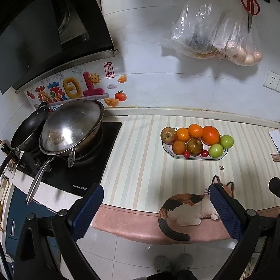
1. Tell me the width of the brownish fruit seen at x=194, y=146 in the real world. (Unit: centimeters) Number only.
6.2
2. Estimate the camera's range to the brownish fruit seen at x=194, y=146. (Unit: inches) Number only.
18.3
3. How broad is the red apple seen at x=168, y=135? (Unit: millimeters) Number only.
62
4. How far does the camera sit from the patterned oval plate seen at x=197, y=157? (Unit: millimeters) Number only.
491
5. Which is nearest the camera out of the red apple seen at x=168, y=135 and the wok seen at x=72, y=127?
wok
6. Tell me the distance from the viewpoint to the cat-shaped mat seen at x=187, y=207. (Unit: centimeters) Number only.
38.8
